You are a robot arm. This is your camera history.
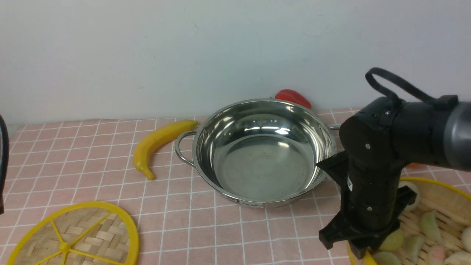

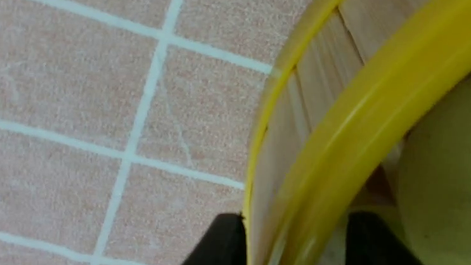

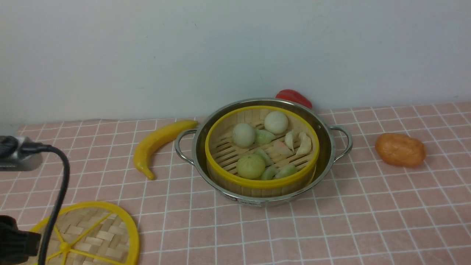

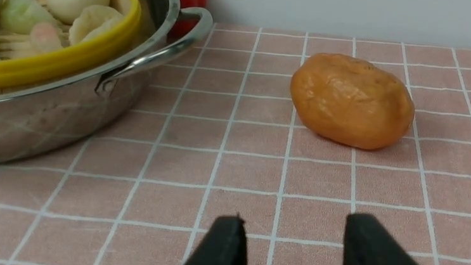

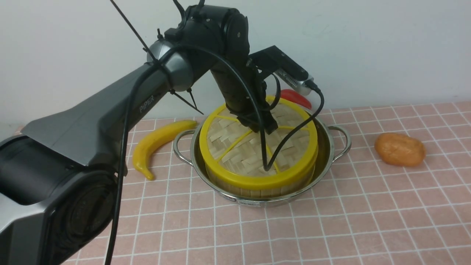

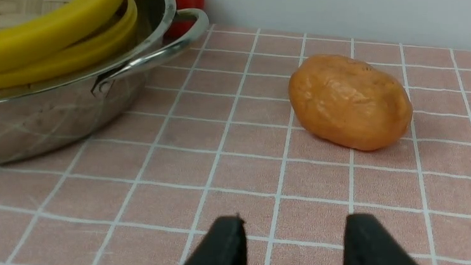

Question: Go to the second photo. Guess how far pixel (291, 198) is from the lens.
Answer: About 4.2 inches.

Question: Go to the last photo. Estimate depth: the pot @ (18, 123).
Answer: About 14.7 inches.

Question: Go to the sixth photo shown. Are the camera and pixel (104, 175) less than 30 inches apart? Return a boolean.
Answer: True

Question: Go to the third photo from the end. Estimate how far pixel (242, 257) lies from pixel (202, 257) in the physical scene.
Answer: About 0.3 inches.

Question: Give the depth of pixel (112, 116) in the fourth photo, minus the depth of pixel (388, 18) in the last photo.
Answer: -5.3 inches.

